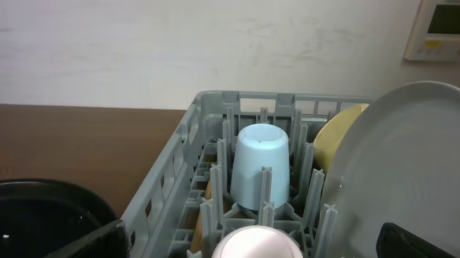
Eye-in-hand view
am i left of the light-blue cup at pixel [263, 140]
yes

Are my finger tips less than 30 centimeters off from the grey plate at pixel [413, 178]?
yes

For this image, determine the depth of the light-blue cup at pixel [263, 140]. Measure in cm. Answer in a sentence.
The light-blue cup at pixel [263, 140] lies at roughly 28.4 centimeters from the camera.

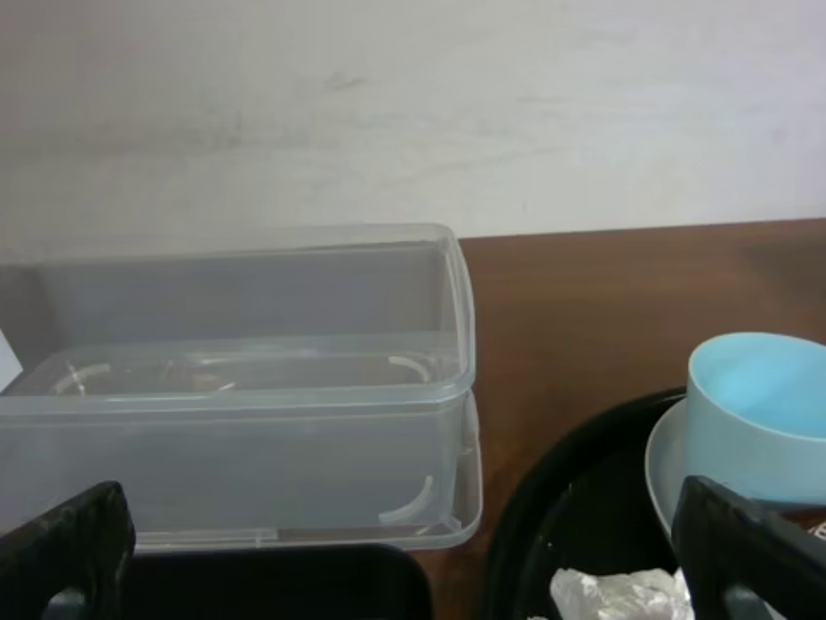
am i left of the light-blue cup at pixel [790, 407]
yes

For this image, determine the depth of the light-blue cup at pixel [790, 407]. Measure in cm. Answer in a sentence.
The light-blue cup at pixel [790, 407] lies at roughly 25.8 centimeters from the camera.

